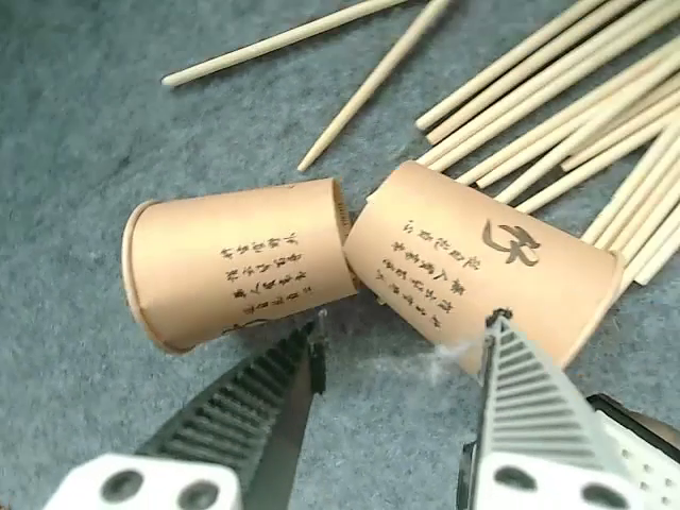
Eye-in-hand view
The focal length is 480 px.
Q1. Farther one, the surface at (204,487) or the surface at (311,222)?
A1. It would be the surface at (311,222).

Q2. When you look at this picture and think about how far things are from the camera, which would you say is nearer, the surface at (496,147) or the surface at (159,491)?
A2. Looks like the surface at (159,491).

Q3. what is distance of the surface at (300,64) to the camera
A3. Somewhere near 23.4 centimeters.

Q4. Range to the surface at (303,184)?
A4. 20.4 centimeters or so.

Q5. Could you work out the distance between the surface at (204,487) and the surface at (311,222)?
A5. Somewhere around 12.3 centimeters.

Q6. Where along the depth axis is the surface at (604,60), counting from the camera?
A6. 20.1 centimeters.

